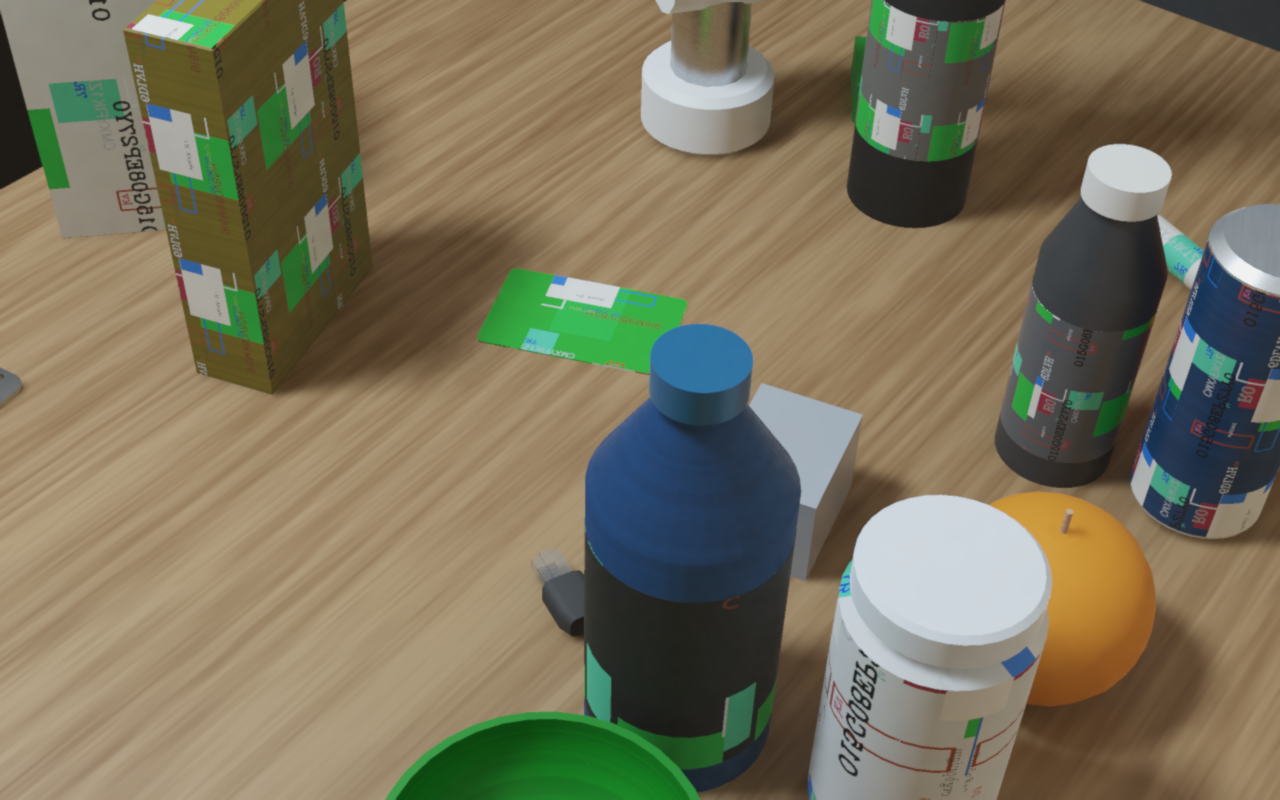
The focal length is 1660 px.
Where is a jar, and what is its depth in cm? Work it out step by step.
Position in the image: (930, 654)
Opposite edges: (831, 639), (1035, 673)
Span in the image = sqrt((1035 - 831)^2 + (673 - 639)^2) = 207 px
True span ≈ 6.1 cm
Distance from the camera = focal length * true span / span in the image = 1660 * 6.1 / 207 = 48.9 cm
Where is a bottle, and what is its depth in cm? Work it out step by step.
Position in the image: (690, 561)
Opposite edges: (584, 543), (790, 568)
Span in the image = sqrt((790 - 584)^2 + (568 - 543)^2) = 208 px
True span ≈ 6.5 cm
Distance from the camera = focal length * true span / span in the image = 1660 * 6.5 / 208 = 51.9 cm
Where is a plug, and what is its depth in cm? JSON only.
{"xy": [561, 590], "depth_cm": 62.5}
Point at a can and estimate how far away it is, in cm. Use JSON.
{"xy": [1219, 388], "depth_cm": 61.6}
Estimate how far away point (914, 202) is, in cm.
80.4
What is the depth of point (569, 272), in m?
0.784
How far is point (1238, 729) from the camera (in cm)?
60.4
